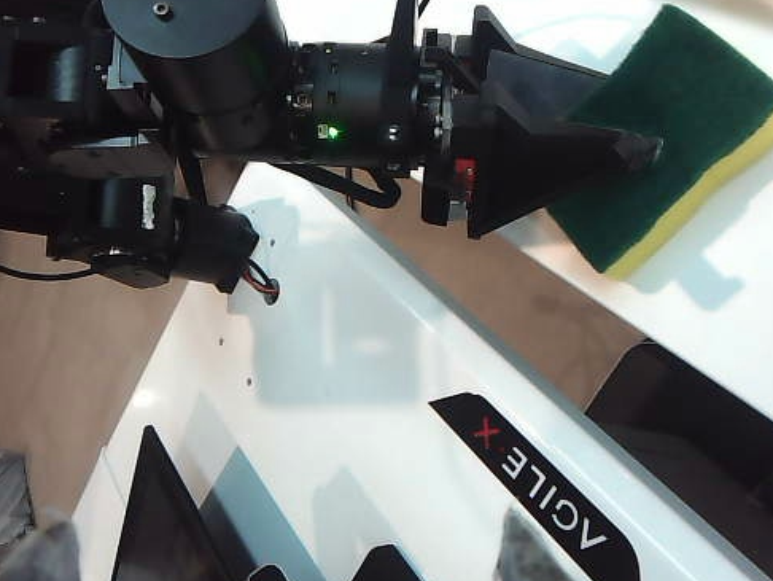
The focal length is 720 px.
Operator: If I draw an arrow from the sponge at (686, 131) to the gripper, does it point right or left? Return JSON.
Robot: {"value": "left"}
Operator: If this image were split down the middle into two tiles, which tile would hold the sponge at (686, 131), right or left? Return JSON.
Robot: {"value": "right"}
